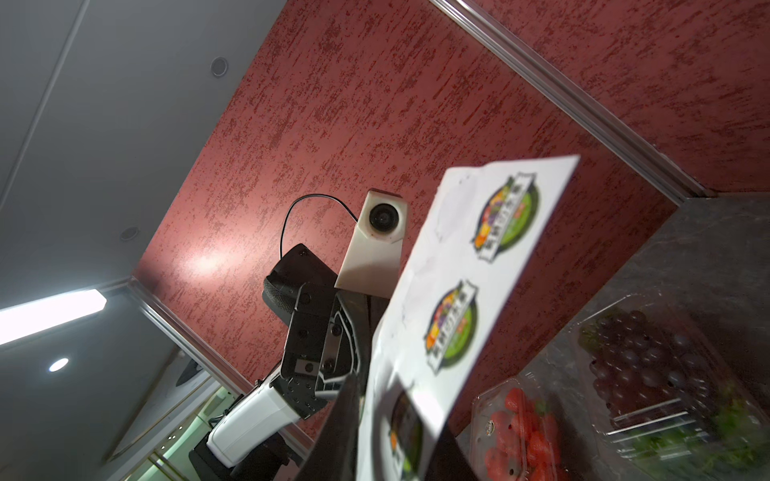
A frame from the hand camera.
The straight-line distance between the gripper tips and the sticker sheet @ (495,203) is 71 millimetres.
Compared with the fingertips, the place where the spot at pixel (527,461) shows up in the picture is lower.
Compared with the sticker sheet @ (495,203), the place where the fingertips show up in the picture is lower.
